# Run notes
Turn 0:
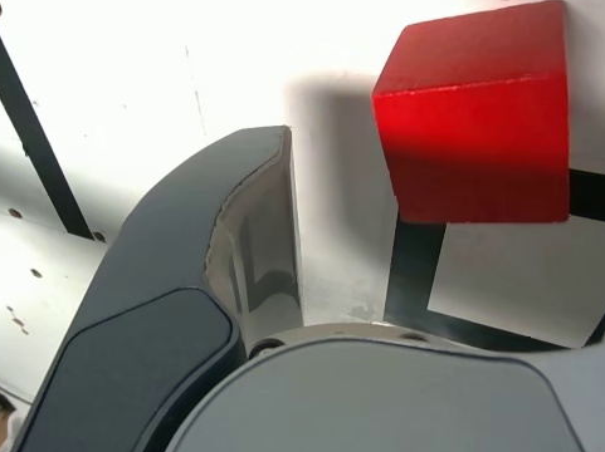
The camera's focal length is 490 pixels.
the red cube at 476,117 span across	4 centimetres
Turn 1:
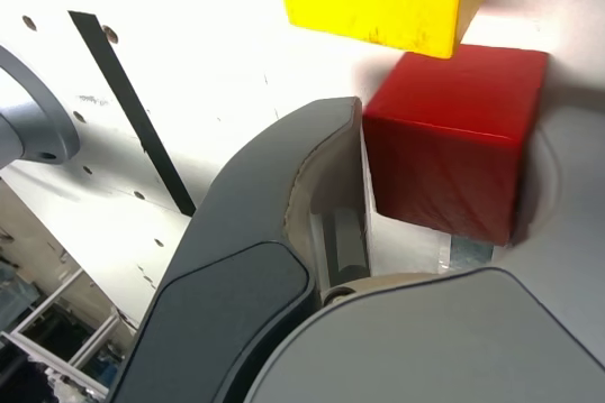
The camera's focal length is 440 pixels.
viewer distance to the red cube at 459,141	10 centimetres
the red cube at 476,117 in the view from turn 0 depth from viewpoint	11 centimetres
